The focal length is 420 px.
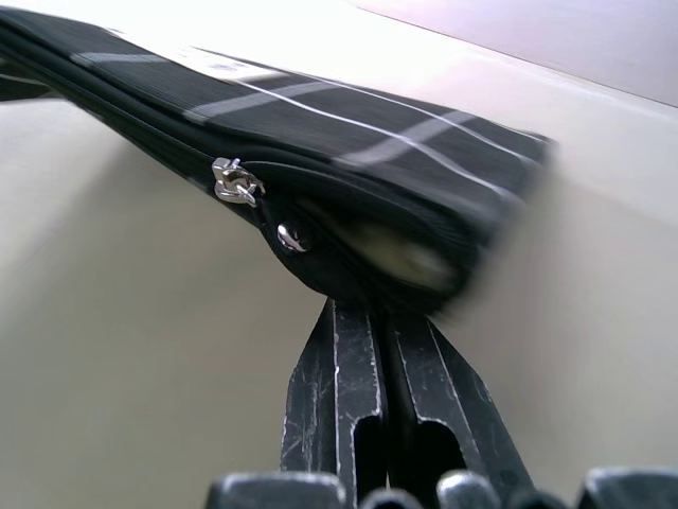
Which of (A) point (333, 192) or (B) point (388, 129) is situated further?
(B) point (388, 129)

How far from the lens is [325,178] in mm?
75

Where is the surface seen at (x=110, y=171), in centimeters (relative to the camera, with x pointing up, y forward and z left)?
(4.2, 21.0, 11.4)

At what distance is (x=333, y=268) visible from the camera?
7.9 cm

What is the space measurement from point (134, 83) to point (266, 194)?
0.178 feet

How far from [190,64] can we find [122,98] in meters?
0.039

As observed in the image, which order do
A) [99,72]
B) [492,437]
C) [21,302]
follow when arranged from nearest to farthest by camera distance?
[492,437]
[99,72]
[21,302]

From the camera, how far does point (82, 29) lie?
13.7cm

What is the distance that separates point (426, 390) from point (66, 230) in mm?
199

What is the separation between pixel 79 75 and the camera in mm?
111

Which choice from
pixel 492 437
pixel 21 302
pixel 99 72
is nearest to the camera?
pixel 492 437

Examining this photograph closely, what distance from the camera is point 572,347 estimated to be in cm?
11.9

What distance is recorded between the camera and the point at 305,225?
0.264 feet

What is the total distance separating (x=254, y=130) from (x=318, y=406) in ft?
0.191

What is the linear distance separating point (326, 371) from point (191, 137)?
6.0 centimetres

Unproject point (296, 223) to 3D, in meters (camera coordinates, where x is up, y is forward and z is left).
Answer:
(0.006, 0.081, 0.007)

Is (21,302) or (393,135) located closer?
(393,135)

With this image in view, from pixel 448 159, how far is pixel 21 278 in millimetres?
193

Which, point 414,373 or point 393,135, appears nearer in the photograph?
point 414,373

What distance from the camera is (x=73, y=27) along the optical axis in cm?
13.7

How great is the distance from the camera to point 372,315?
0.249 ft

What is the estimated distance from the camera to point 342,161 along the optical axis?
0.261 ft

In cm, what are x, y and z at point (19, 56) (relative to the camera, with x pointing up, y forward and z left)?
(5.9, 12.2, 9.4)
